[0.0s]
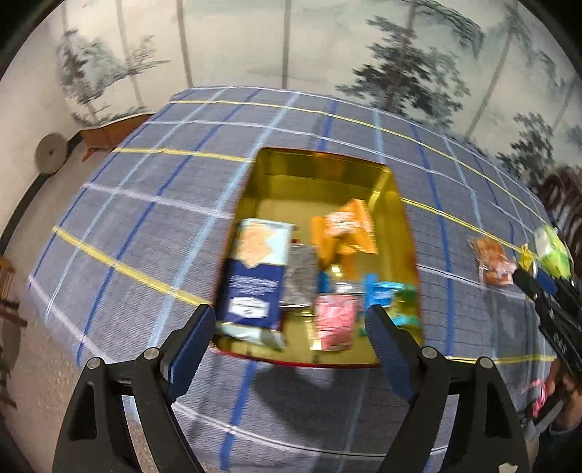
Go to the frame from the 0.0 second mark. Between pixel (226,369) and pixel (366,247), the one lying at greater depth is pixel (366,247).
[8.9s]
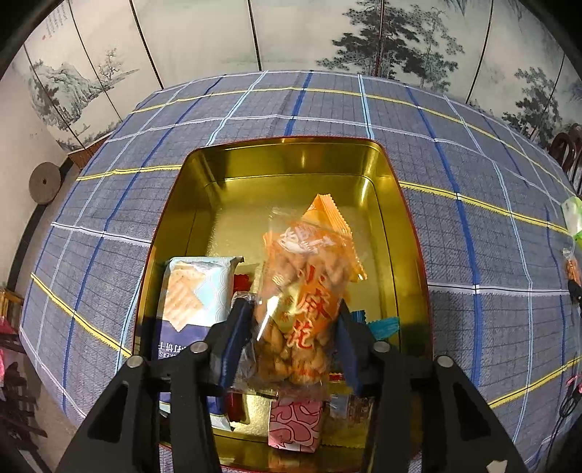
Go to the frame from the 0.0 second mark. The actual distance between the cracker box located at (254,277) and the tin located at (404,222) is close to 16.5 cm.
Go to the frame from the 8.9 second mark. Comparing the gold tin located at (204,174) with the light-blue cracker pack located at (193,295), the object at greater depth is the gold tin.
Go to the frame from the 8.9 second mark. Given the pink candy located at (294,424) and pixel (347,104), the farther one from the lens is pixel (347,104).
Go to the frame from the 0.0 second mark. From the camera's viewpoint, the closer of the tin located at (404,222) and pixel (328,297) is pixel (328,297).
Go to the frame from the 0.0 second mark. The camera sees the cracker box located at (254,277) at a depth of 19.4 cm.
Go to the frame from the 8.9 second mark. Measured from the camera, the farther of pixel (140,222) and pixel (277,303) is pixel (140,222).
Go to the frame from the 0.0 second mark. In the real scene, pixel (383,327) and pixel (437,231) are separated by 26.1 cm, point to point.
